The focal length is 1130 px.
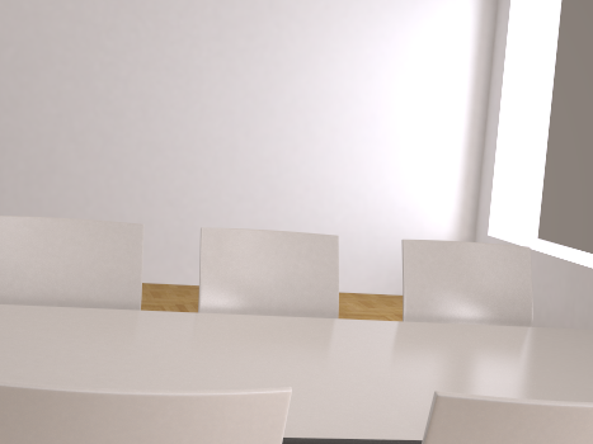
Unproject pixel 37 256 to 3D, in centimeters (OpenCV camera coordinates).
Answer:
(-83, 11, 356)

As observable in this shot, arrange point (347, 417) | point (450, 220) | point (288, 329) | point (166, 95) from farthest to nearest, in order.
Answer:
point (450, 220) > point (166, 95) > point (288, 329) > point (347, 417)

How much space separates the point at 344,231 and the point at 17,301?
5077mm

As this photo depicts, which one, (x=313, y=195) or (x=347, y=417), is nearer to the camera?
(x=347, y=417)

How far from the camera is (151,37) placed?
7912mm

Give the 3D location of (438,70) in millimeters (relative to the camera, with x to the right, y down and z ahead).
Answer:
(1065, -1140, 8475)

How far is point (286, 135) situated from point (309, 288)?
4.55 metres

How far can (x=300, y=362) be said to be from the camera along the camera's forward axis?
9.14 ft

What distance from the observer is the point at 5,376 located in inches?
94.1

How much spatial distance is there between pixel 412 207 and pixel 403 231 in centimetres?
19

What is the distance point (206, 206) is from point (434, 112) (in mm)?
1872

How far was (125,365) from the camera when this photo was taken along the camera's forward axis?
2580 mm

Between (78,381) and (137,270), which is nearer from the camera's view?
(78,381)

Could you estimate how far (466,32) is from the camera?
8.49m

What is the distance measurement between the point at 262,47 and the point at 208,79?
1.49 feet

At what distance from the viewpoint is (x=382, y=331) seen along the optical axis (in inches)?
129

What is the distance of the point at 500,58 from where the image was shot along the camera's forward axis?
27.6 ft

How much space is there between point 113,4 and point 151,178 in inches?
49.6

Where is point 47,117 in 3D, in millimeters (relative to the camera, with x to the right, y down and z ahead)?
(-1744, -734, 7797)

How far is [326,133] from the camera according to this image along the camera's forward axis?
327 inches

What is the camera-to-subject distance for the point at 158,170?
804cm

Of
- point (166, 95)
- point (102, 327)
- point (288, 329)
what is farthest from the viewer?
point (166, 95)

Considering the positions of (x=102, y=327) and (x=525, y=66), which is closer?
(x=102, y=327)
